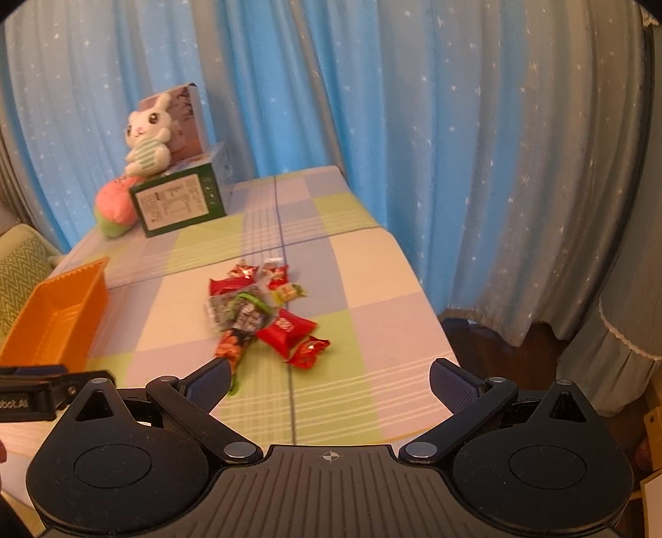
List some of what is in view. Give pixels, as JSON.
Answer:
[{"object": "orange tray", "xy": [54, 318]}, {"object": "cushion", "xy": [18, 282]}]

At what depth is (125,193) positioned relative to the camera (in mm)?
617

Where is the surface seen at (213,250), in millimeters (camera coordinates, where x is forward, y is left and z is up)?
(525, 208, 66)

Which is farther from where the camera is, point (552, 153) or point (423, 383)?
point (552, 153)

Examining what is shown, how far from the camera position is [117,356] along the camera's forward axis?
0.350 metres

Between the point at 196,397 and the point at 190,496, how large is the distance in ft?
0.177

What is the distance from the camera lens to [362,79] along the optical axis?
0.698m

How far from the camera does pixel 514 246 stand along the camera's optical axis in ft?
3.116

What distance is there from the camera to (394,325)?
0.343m

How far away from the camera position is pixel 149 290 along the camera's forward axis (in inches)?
18.09

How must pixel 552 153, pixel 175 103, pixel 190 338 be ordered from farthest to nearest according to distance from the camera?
pixel 552 153 > pixel 175 103 > pixel 190 338

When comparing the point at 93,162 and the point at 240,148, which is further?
the point at 93,162

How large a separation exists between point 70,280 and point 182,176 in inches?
12.15

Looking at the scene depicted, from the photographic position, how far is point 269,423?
0.267m

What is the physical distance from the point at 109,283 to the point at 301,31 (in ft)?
2.355

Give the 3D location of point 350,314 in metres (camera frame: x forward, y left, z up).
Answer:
(0.367, -0.024, -0.033)

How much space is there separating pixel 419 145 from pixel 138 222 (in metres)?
0.784

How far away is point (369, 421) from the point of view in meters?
0.257
